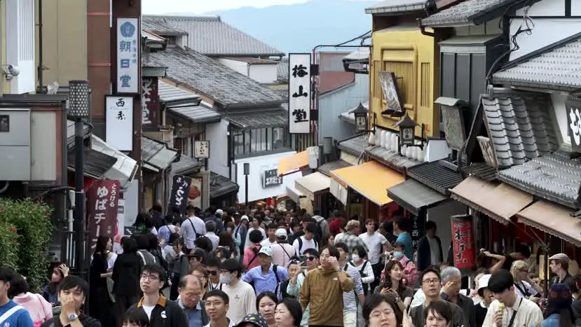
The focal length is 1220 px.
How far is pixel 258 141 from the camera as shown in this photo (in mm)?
60961

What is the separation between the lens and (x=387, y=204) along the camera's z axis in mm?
27630

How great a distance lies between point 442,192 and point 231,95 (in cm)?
3561

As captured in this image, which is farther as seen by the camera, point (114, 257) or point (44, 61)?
point (44, 61)

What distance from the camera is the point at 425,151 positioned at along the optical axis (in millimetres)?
25603

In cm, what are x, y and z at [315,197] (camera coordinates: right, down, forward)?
(86, 121, 4314)

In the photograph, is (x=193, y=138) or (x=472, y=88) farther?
(x=193, y=138)

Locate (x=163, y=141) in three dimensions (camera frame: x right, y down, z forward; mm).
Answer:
(-4310, -738, 41469)

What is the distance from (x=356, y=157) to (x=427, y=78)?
11.0m

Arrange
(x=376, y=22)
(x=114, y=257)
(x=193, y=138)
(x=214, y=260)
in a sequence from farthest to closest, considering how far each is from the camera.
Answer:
(x=193, y=138) > (x=376, y=22) > (x=114, y=257) > (x=214, y=260)

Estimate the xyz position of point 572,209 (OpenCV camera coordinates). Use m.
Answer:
(3.37, 0.54, 14.65)

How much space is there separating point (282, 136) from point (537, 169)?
46.9m

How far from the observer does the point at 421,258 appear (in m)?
21.0

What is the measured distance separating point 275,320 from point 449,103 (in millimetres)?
14097

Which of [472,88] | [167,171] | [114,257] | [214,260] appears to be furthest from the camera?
[167,171]

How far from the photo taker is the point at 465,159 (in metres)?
21.4

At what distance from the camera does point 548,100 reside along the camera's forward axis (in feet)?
60.3

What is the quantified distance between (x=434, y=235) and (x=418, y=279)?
4808 millimetres

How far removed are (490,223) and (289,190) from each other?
37195 millimetres

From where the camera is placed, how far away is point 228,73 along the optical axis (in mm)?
61773

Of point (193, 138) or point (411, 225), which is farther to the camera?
point (193, 138)

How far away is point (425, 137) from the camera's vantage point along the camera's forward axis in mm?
26216

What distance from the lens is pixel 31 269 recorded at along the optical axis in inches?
640
